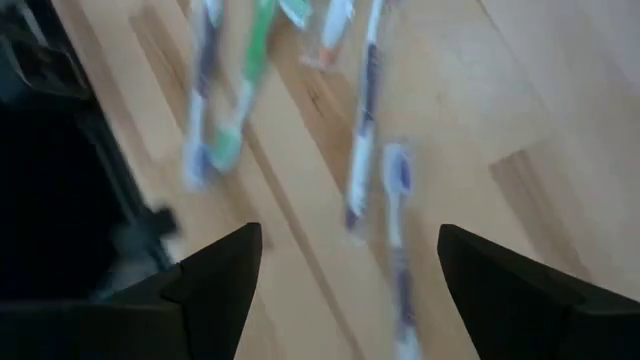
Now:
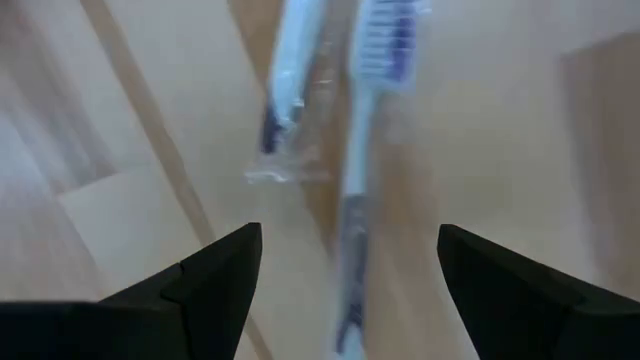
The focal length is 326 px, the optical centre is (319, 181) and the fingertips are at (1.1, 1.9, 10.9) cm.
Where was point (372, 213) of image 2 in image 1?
[407, 256]
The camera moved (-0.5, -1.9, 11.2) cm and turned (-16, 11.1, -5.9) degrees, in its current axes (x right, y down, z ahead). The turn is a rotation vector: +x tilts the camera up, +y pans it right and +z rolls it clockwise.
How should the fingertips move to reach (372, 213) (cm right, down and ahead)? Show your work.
Match in image 1: (407, 256)
Lens distortion: small
Without the rotation = (407, 256) rotated by (16, -11.1, 5.9) degrees = (337, 168)
Parallax in y = 168 - 213 = -45 px
Pixels from centre = 168 - 181 = -13 px
Depth = (focal length · move down - pixels from centre · move ahead) / parallax = (326 · (-1.9) - (-13) · 11.2) / (-45) = (-619.4 - (-145.6)) / (-45) = -473.8 / (-45) = 10.5 cm
Right of the camera = (x - centre x) · depth / focal length = (372 - 319) · 10.5 / 326 = 1.7 cm
Down from the camera = (y - centre y) · depth / focal length = (213 - 181) · 10.5 / 326 = 1.0 cm
Offset = (right, down, depth) - fingertips = (1.7, 1.0, 10.5) - (1.1, 1.9, 10.9) = (0.6, -0.9, -0.4) cm
Would the fingertips close on that exact spot? yes
